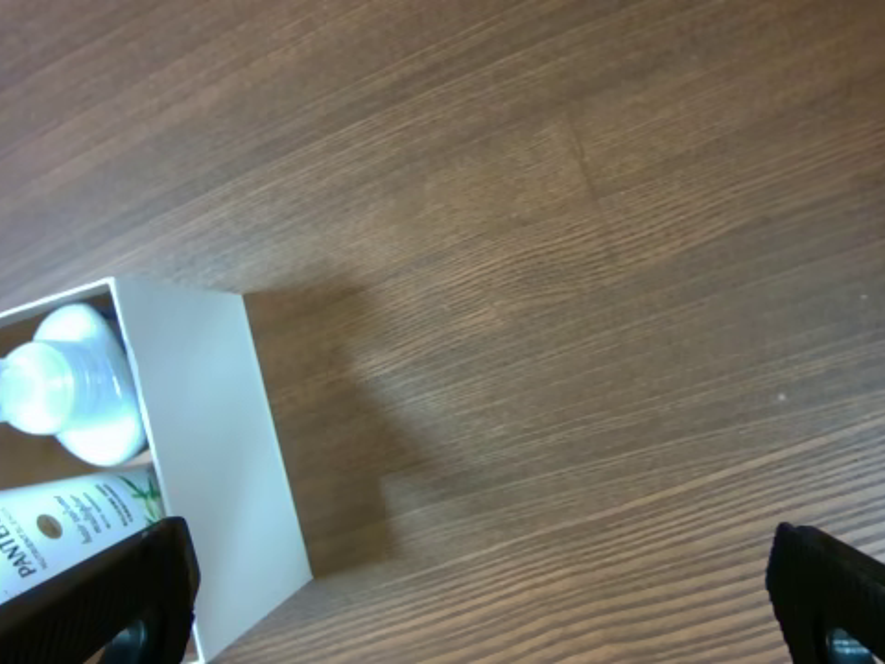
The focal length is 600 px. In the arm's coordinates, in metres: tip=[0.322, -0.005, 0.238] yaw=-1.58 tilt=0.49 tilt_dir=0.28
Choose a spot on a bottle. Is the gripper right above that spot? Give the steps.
Bottle: at (54, 390)
Spot straight below the gripper: (567, 409)
Gap right in the picture ≈ -0.214 m
Gap up in the picture ≈ 0.014 m
Picture right, in the arm's axes = (cos(yaw), sin(yaw)) = (cos(-1.58), sin(-1.58)) = (-0.009, -1.000)
Picture up, in the arm's axes = (-sin(yaw), cos(yaw)) = (1.000, -0.009)
Move = gap right × picture right + gap up × picture up = -0.214 × (-0.009, -1.000) + 0.014 × (1.000, -0.009) = (0.016, 0.214) m
Target = tip + move = (0.322, -0.005) + (0.016, 0.214) = (0.338, 0.209) m
Distance to move = √(0.016² + 0.214²) = 0.215 m
Lined up (within 0.02 m)? 0.215 ≥ 0.02, so no
